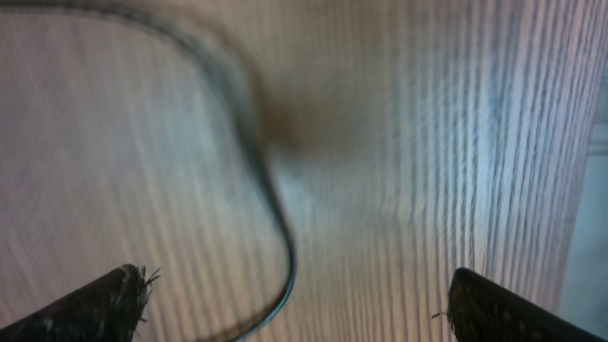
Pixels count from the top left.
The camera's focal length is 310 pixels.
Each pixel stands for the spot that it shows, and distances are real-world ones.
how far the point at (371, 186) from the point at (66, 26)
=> 6.7 inches
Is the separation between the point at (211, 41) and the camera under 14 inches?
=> Yes
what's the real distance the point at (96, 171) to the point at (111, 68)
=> 2.2 inches
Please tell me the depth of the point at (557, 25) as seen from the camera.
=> 5.8 inches
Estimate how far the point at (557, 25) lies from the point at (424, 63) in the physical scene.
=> 2.6 inches
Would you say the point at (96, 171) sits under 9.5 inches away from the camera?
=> Yes
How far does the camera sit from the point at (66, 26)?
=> 5.6 inches
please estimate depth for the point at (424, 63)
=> 6.0 inches
